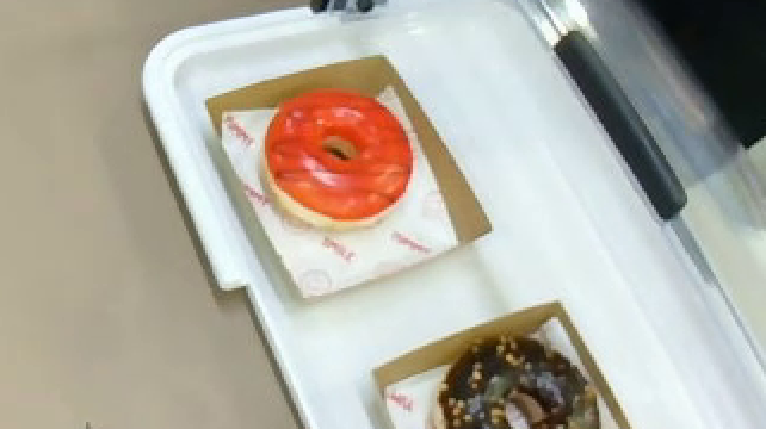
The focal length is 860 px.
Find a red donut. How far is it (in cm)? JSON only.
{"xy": [335, 146], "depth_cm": 51.0}
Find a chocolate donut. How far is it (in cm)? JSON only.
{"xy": [516, 415], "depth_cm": 44.9}
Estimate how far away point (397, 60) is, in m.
0.591
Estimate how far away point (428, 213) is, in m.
0.527
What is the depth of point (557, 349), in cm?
48.1
